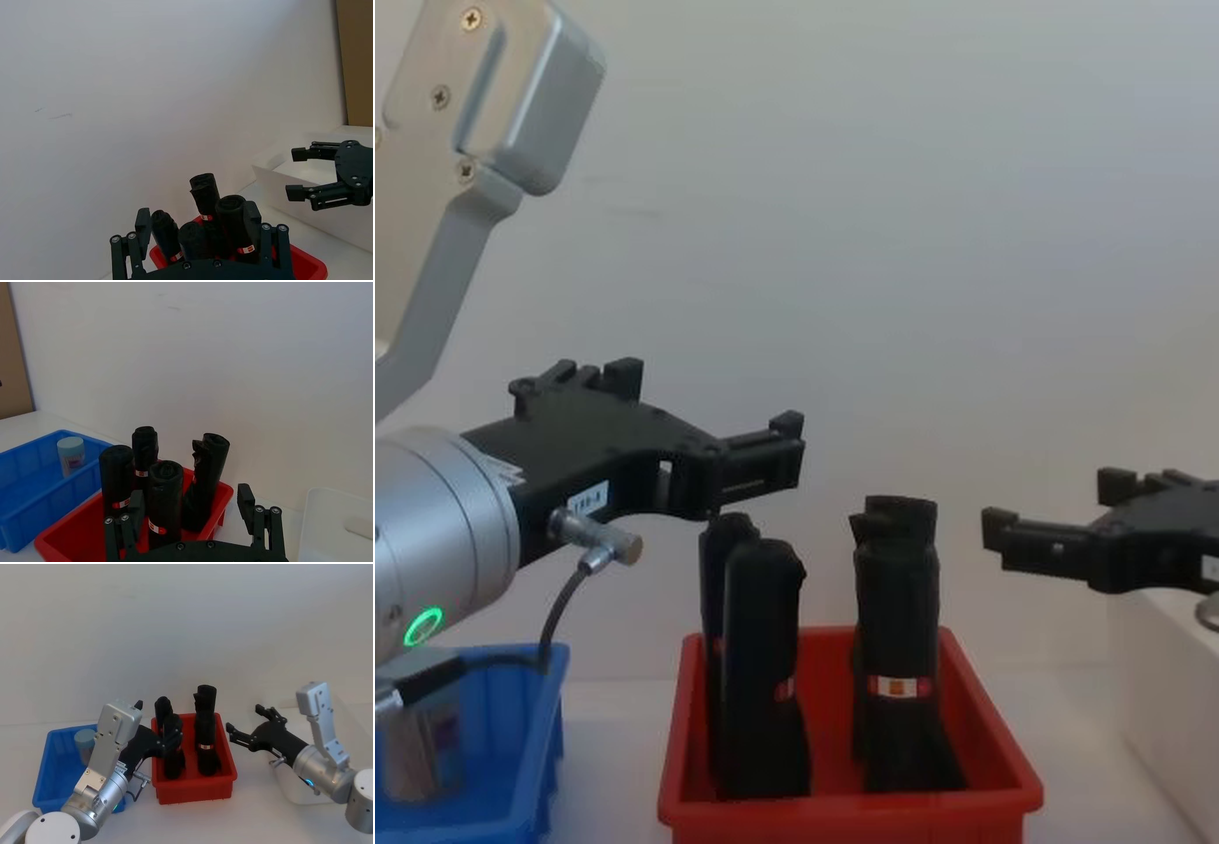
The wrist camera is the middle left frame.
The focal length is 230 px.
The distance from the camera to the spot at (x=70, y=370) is six hundred sixty-eight millimetres.
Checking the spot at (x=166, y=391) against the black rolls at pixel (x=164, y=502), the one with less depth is the black rolls at pixel (x=164, y=502).
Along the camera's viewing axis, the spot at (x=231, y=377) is four hundred thirty millimetres out.
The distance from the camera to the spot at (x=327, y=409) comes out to three hundred sixty-four millimetres.
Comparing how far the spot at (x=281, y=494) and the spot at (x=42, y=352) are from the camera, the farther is the spot at (x=42, y=352).
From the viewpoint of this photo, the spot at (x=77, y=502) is four hundred fifteen millimetres away.
